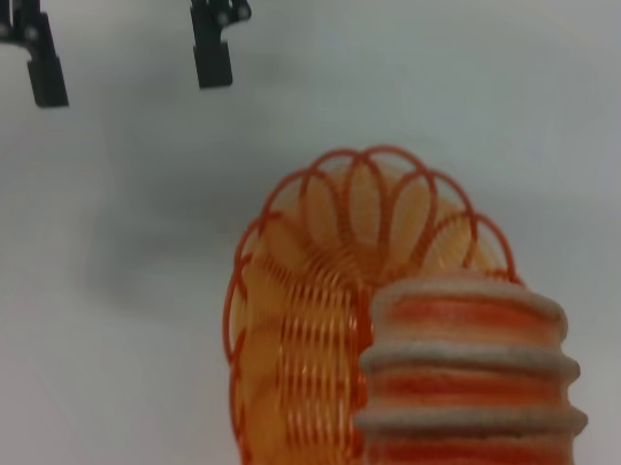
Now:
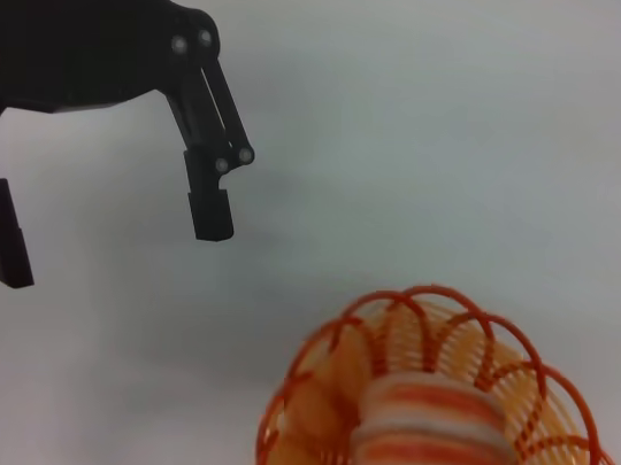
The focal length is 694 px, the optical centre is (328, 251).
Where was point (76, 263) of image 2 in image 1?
[84, 125]
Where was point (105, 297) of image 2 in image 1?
[110, 155]
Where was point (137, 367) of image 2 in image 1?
[139, 213]
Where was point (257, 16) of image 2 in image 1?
out of view
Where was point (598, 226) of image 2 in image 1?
[536, 119]
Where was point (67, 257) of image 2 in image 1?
[76, 120]
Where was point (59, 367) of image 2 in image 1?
[72, 209]
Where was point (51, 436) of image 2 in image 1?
[67, 262]
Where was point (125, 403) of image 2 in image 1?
[130, 240]
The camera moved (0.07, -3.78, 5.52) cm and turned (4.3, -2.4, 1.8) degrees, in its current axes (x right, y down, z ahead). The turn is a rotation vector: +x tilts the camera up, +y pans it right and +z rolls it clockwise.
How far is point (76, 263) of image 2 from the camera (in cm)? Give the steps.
Same point in image 1: (84, 125)
Lens distortion: small
Without the rotation = (84, 125) rotated by (-4.3, 2.4, -1.8) degrees = (116, 187)
Shift in y = 187 − 263 = -76 px
Pixels from centre = 187 − 251 = -64 px
Depth = (focal length × move down − pixels from centre × move ahead) ÷ shift = (694 × (-3.78) − (-64) × 5.52) ÷ (-76) = (-2623.32 − (-353.28)) ÷ (-76) = -2270.04 ÷ (-76) = 29.9 cm
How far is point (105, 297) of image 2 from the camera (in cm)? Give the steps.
Same point in image 1: (110, 155)
Lens distortion: small
Without the rotation = (110, 155) rotated by (-4.3, 2.4, -1.8) degrees = (141, 215)
Shift in y = 215 − 297 = -82 px
Pixels from centre = 215 − 251 = -36 px
Depth = (focal length × move down − pixels from centre × move ahead) ÷ shift = (694 × (-3.78) − (-36) × 5.52) ÷ (-82) = (-2623.32 − (-198.72)) ÷ (-82) = -2424.6 ÷ (-82) = 29.6 cm
